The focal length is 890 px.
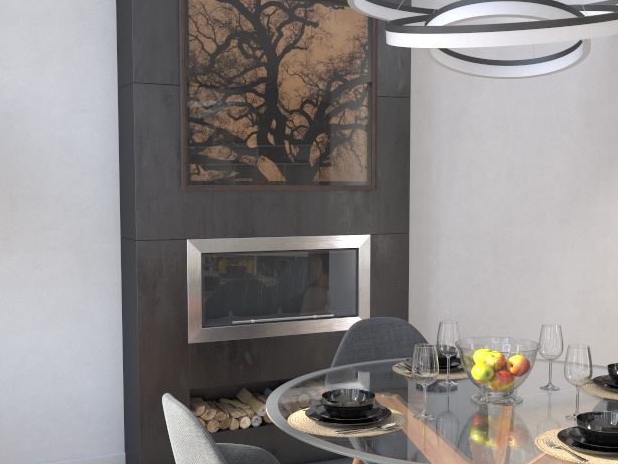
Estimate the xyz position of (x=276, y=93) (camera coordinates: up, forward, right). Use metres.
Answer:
(0.69, 4.46, -0.16)

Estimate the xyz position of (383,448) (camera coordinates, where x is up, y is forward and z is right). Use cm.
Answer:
(-58, 234, 20)

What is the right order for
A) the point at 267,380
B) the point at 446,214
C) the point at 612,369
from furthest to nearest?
1. the point at 446,214
2. the point at 267,380
3. the point at 612,369

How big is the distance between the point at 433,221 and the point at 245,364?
152cm

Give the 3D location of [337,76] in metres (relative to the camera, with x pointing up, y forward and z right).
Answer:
(0.80, 4.60, 0.15)

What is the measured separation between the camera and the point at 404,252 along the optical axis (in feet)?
15.9

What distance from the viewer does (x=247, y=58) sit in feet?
14.4

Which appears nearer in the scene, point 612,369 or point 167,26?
point 612,369

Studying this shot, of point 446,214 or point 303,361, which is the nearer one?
point 303,361

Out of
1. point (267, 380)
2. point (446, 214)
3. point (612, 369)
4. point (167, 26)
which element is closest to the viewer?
point (612, 369)

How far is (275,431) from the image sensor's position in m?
4.57

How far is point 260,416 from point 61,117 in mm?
1799

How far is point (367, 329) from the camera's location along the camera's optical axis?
3.80 meters

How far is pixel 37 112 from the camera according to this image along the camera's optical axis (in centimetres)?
432

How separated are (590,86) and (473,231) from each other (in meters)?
1.30

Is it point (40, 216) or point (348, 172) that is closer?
point (40, 216)

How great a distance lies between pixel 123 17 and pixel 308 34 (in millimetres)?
905

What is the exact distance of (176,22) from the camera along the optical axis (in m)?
4.25

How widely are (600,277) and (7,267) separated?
3.74 m

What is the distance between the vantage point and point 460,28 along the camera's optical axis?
2473 mm

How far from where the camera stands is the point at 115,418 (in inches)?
179

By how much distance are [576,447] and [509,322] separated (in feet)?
11.0

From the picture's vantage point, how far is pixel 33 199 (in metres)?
4.33
